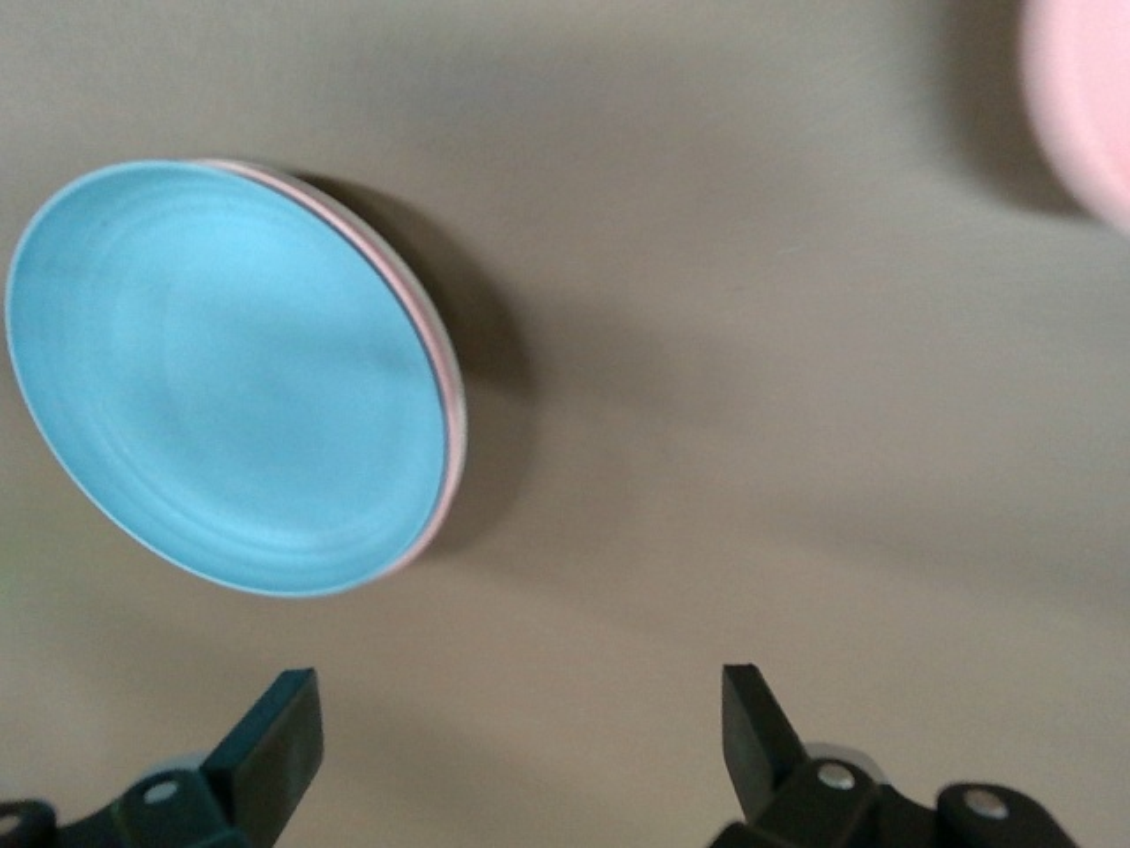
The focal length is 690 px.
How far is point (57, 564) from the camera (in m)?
0.439
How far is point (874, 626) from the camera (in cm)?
31.4
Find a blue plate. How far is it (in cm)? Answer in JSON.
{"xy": [237, 371], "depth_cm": 32.1}
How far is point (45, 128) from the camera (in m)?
0.312
